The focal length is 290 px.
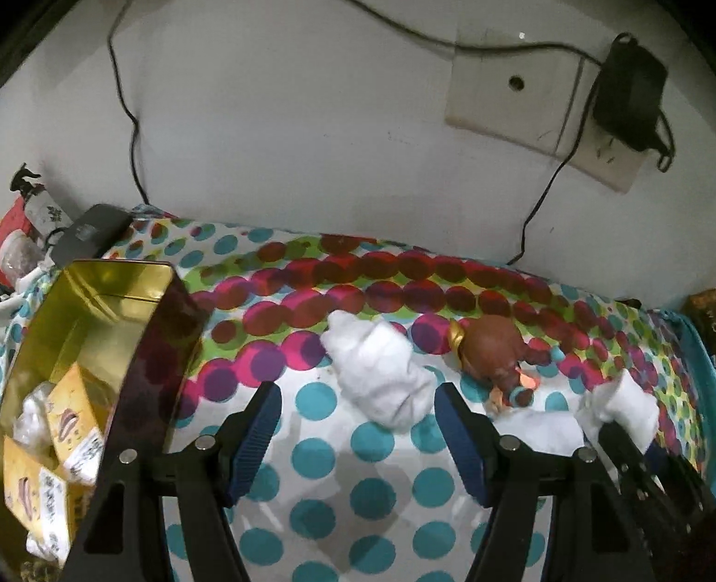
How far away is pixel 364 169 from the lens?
20.3 cm

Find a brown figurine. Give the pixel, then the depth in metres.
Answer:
(493, 354), 0.145 metres

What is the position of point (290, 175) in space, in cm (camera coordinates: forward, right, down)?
(21.7, -5.5, -9.6)

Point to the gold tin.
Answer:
(84, 313)

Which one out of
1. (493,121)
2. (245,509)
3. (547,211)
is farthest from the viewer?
(547,211)

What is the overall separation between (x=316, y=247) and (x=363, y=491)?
187mm

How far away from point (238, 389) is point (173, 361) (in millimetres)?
46

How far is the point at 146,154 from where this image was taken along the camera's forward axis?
207 mm

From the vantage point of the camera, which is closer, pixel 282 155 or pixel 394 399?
pixel 394 399

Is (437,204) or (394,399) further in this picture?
(437,204)

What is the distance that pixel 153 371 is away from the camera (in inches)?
4.90

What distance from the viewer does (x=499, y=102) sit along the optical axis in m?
0.138

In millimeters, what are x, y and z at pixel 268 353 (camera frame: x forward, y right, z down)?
(175, -58, 40)

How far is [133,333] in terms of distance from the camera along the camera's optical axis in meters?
0.170

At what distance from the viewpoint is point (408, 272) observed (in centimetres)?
22.5

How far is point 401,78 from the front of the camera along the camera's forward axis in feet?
0.476

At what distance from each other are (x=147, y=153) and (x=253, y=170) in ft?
0.432

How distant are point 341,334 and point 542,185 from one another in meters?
0.186

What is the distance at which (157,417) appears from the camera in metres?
0.123
